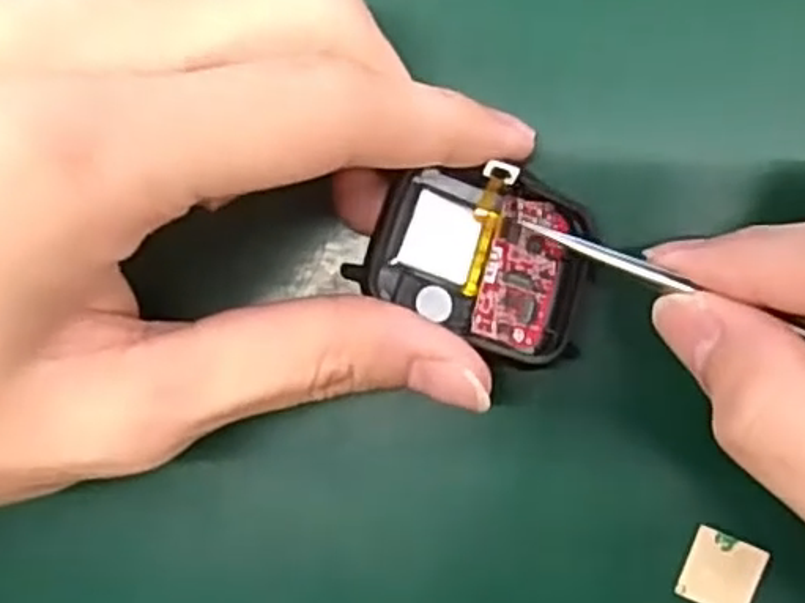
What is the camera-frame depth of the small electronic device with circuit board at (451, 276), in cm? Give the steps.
Opposite edges: (384, 200), (579, 298)
Real span parallel to the image plane ≈ 4.4 cm
Apparent span = √((579 - 384)² + (298 - 200)²) = 218 px
Focal length ≈ 930 px
Distance = focal length · real span / apparent span = 930 · 4.4 / 218 = 18.8 cm
